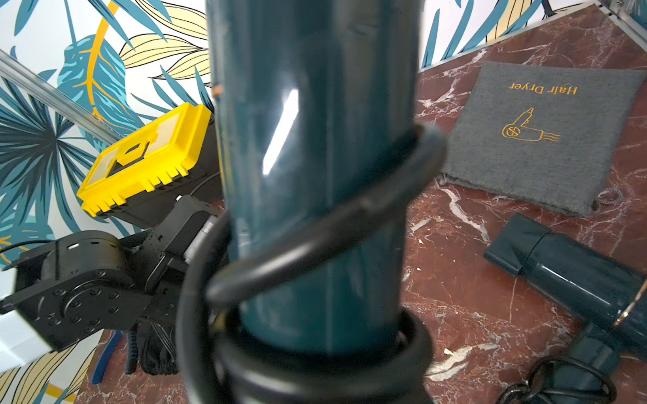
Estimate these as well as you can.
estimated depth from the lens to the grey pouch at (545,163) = 371 millimetres.
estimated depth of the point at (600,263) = 255 millimetres.
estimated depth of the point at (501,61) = 498 millimetres.
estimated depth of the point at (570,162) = 354 millimetres.
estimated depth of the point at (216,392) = 62 millimetres.
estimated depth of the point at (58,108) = 702 millimetres.
